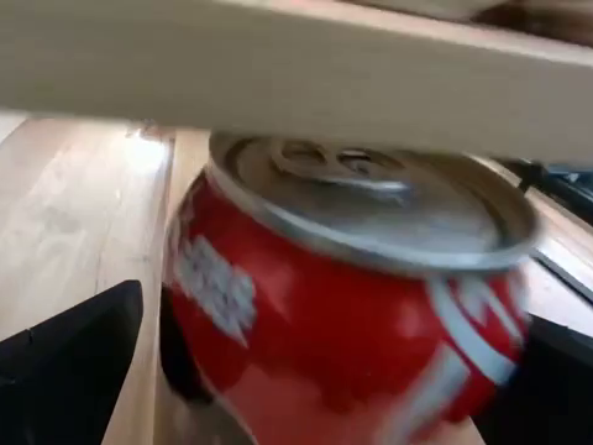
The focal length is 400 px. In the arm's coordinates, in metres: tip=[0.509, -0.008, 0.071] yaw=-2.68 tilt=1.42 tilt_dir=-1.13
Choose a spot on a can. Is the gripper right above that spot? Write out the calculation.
Can: at (344, 320)
Where the gripper would land: below the image
Error right in the image ≈ -0.002 m
Error up in the image ≈ -0.045 m, after correcting for the viewing angle (in raw pixels, the point is above the landing spot)
Image right, in the arm's axes = (cos(yaw), sin(yaw)) = (cos(-2.68), sin(-2.68)) = (-0.895, -0.445)
Image up, in the arm's axes = (-sin(yaw), cos(yaw)) = (0.445, -0.895)
Move = error right · image right + error up · image up = -0.002 · (-0.895, -0.445) + (-0.045) · (0.445, -0.895) = (-0.018, 0.041) m
New position = tip + move = (0.509, -0.008) + (-0.018, 0.041) = (0.491, 0.033) m
Distance to move = √((-0.018)² + 0.041²) = 0.045 m
Lined up (within 0.02 m)? 0.045 ≥ 0.02, so no
